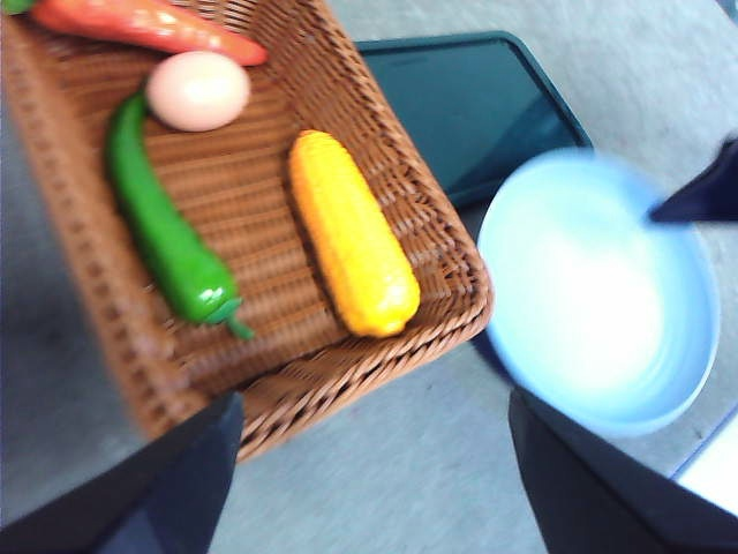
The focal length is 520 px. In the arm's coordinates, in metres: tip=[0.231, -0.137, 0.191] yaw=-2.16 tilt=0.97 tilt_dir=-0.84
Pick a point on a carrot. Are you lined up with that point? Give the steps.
Carrot: at (150, 22)
Where the gripper would land, going straight down: (258, 516)
Error right in the image: about -0.104 m
Error up in the image: about 0.246 m
Image right, in the arm's axes = (cos(yaw), sin(yaw)) = (cos(-2.16), sin(-2.16)) = (-0.556, -0.831)
Image up, in the arm's axes = (-sin(yaw), cos(yaw)) = (0.831, -0.556)
Move = error right * image right + error up * image up = -0.104 * (-0.556, -0.831) + 0.246 * (0.831, -0.556) = (0.262, -0.050) m
Target = tip + move = (0.231, -0.137) + (0.262, -0.050) = (0.493, -0.187) m
Length of the move = sqrt(0.262^2 + (-0.050)^2) = 0.267 m
Lined up (within 0.02 m)? 0.267 >= 0.02, so no
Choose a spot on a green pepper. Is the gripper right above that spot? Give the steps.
Green pepper: at (166, 230)
Where the gripper would land, going straight down: (258, 516)
Error right in the image: about -0.069 m
Error up in the image: about 0.120 m
Image right, in the arm's axes = (cos(yaw), sin(yaw)) = (cos(-2.16), sin(-2.16)) = (-0.556, -0.831)
Image up, in the arm's axes = (-sin(yaw), cos(yaw)) = (0.831, -0.556)
Move = error right * image right + error up * image up = -0.069 * (-0.556, -0.831) + 0.120 * (0.831, -0.556) = (0.138, -0.009) m
Target = tip + move = (0.231, -0.137) + (0.138, -0.009) = (0.369, -0.146) m
Length of the move = sqrt(0.138^2 + (-0.009)^2) = 0.138 m
Lined up (within 0.02 m)? 0.138 >= 0.02, so no
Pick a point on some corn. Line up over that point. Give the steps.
Corn: at (351, 230)
Where the gripper would land, going straight down: (258, 516)
Error right in the image: about 0.024 m
Error up in the image: about 0.140 m
Image right, in the arm's axes = (cos(yaw), sin(yaw)) = (cos(-2.16), sin(-2.16)) = (-0.556, -0.831)
Image up, in the arm's axes = (-sin(yaw), cos(yaw)) = (0.831, -0.556)
Move = error right * image right + error up * image up = 0.024 * (-0.556, -0.831) + 0.140 * (0.831, -0.556) = (0.103, -0.098) m
Target = tip + move = (0.231, -0.137) + (0.103, -0.098) = (0.334, -0.235) m
Length of the move = sqrt(0.103^2 + (-0.098)^2) = 0.142 m
Lined up to begin with (within 0.02 m)? 0.142 >= 0.02, so no
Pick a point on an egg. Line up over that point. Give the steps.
Egg: at (200, 90)
Where the gripper would land, going straight down: (258, 516)
Error right in the image: about -0.070 m
Error up in the image: about 0.212 m
Image right, in the arm's axes = (cos(yaw), sin(yaw)) = (cos(-2.16), sin(-2.16)) = (-0.556, -0.831)
Image up, in the arm's axes = (-sin(yaw), cos(yaw)) = (0.831, -0.556)
Move = error right * image right + error up * image up = -0.070 * (-0.556, -0.831) + 0.212 * (0.831, -0.556) = (0.215, -0.060) m
Target = tip + move = (0.231, -0.137) + (0.215, -0.060) = (0.446, -0.197) m
Length of the move = sqrt(0.215^2 + (-0.060)^2) = 0.223 m
Lined up to begin with (within 0.02 m)? 0.223 >= 0.02, so no
